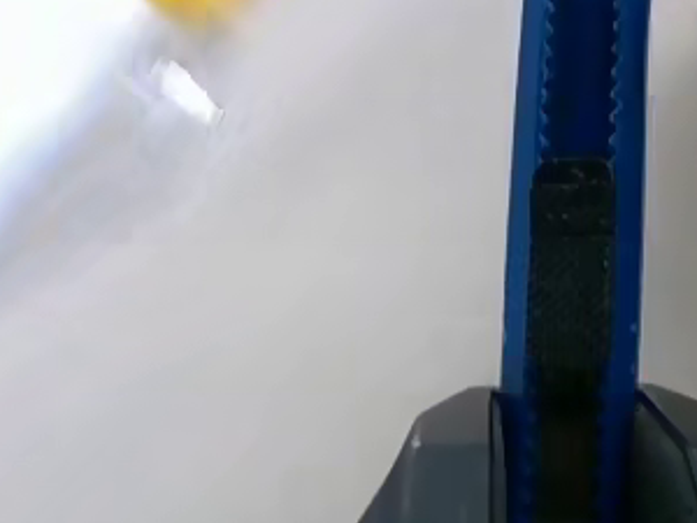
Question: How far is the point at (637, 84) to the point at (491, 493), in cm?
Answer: 5.0 cm

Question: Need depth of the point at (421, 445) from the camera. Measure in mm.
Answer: 79 mm

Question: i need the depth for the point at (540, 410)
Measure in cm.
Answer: 8.6 cm

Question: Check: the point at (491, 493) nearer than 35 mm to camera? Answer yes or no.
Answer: No

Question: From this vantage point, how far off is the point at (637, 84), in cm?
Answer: 9.6 cm

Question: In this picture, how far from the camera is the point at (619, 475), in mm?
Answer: 82 mm

